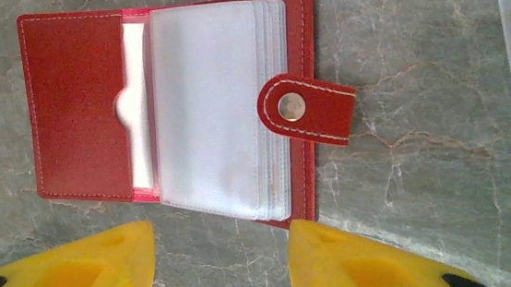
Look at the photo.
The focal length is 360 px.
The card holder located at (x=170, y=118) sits 175 mm from the camera.
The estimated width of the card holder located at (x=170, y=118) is 97 mm.
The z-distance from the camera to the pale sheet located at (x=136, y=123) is 185 mm.
